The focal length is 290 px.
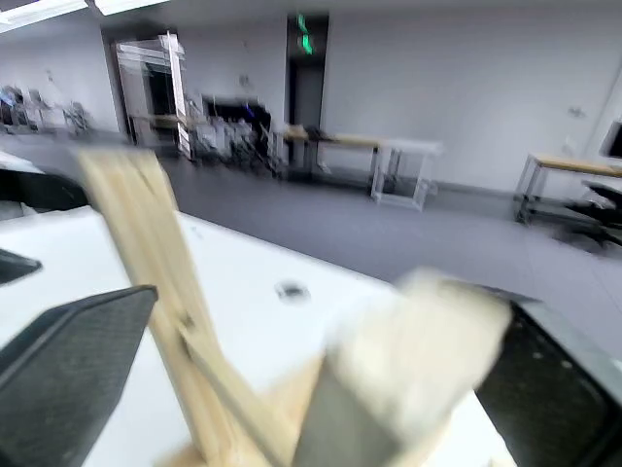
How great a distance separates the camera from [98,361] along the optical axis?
6.7 centimetres

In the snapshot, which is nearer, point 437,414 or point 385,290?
point 437,414

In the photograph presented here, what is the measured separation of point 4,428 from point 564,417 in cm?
9.5

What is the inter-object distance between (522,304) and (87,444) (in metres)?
0.099

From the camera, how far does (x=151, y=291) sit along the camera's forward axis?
91mm

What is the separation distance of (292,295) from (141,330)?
1.226ft

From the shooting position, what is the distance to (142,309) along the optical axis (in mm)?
86

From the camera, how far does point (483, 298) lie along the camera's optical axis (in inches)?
2.44

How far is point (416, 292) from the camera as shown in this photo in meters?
0.060

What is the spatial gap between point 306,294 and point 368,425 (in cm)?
40.8

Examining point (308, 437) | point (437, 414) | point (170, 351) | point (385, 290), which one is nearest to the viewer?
point (437, 414)

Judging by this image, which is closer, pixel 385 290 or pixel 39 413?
pixel 39 413

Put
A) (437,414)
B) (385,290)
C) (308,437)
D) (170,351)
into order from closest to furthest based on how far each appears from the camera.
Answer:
(437,414) → (308,437) → (170,351) → (385,290)

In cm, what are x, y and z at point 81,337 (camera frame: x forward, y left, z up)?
(6.1, 4.7, -1.6)

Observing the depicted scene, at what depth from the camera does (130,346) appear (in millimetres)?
80

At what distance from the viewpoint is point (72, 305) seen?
0.062 metres

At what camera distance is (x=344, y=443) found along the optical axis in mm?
62

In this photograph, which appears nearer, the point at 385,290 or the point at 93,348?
the point at 93,348

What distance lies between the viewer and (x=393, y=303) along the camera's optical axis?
61mm

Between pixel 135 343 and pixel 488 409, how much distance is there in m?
0.095

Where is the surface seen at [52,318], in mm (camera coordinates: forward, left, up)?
(58, 50, -12)

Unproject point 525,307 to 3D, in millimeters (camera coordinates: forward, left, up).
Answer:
(63, -47, -11)
